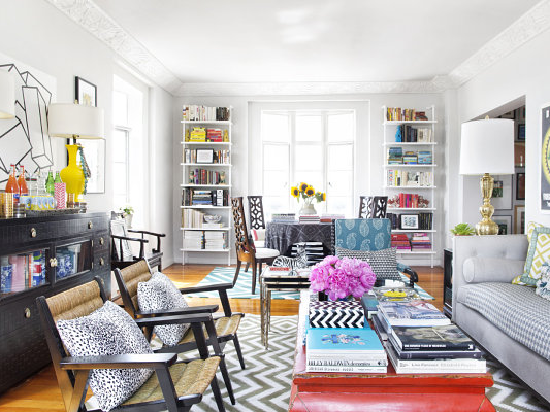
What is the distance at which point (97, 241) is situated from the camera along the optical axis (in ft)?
11.9

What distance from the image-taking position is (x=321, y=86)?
6849mm

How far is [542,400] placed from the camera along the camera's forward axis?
2268 millimetres

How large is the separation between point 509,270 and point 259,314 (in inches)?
88.2

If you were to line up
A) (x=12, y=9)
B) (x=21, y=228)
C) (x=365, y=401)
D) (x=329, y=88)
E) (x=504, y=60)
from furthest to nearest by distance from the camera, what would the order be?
(x=329, y=88)
(x=504, y=60)
(x=12, y=9)
(x=21, y=228)
(x=365, y=401)

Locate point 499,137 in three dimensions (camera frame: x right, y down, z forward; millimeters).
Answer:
(1925, -587, 3651)

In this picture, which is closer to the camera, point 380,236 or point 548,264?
point 548,264

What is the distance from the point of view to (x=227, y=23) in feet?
14.6

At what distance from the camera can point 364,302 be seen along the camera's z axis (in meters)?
2.49

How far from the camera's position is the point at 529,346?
2.34 m

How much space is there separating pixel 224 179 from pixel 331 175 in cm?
181

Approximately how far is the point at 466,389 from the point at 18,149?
10.7ft

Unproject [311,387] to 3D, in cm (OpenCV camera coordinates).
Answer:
(14, 68, 161)

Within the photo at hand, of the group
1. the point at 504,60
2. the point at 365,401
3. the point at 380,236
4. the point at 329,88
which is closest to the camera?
the point at 365,401

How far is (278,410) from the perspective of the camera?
2328 millimetres

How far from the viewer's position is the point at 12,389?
8.66ft

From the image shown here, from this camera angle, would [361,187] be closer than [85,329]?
No

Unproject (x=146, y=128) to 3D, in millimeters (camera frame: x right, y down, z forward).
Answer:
(-1866, -1128, 6282)

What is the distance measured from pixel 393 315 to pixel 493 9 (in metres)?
3.46

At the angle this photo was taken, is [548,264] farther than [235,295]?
No

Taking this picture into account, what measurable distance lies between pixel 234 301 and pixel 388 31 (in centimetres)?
338

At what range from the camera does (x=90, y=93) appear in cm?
432

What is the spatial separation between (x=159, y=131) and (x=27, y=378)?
4.36 metres
